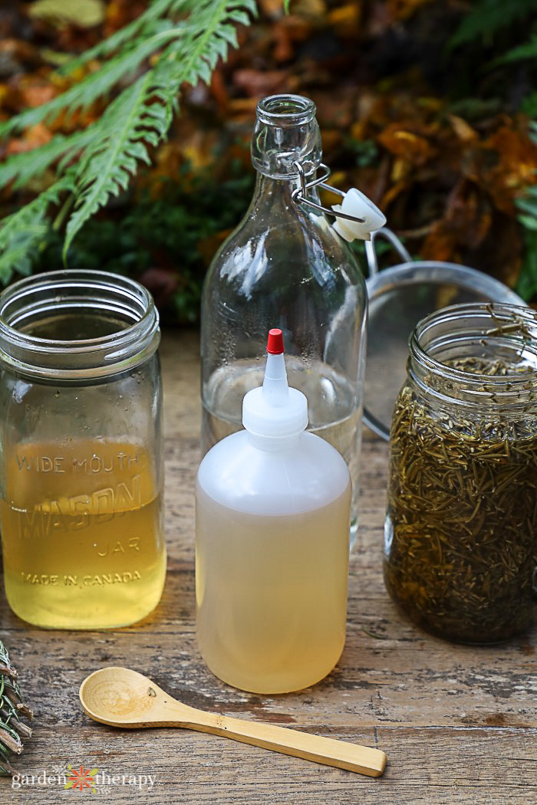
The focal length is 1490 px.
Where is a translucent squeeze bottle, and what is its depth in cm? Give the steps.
Pixel: (273, 545)
Edge pixels: (270, 690), (276, 329)
Size in the image = √((276 - 270)² + (690 - 329)²) = 361 px
Actual size ≈ 20.2 cm
Distance from the camera = focal length · actual size / size in the image = 1490 · 20.2 / 361 = 83.4 cm
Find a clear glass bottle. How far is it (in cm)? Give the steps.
Pixel: (285, 294)
Edge pixels: (278, 95), (353, 536)
Size in the image = √((353 - 278)² + (536 - 95)²) = 447 px
Actual size ≈ 27.8 cm
Distance from the camera = focal length · actual size / size in the image = 1490 · 27.8 / 447 = 92.7 cm
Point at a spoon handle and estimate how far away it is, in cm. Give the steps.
Pixel: (293, 742)
Edge pixels: (182, 721), (385, 765)
Size in the image = √((385 - 182)² + (765 - 721)²) = 208 px
Actual size ≈ 11.5 cm
Distance from the camera = focal length · actual size / size in the image = 1490 · 11.5 / 208 = 82.4 cm
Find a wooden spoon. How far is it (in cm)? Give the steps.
Pixel: (166, 711)
Edge pixels: (82, 689), (384, 767)
Size in the image = √((384 - 82)² + (767 - 689)²) = 312 px
Actual size ≈ 17.5 cm
Distance from the camera = focal length · actual size / size in the image = 1490 · 17.5 / 312 = 83.6 cm
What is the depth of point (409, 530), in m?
0.888
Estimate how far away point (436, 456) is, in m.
0.855
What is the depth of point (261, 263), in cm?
91.5
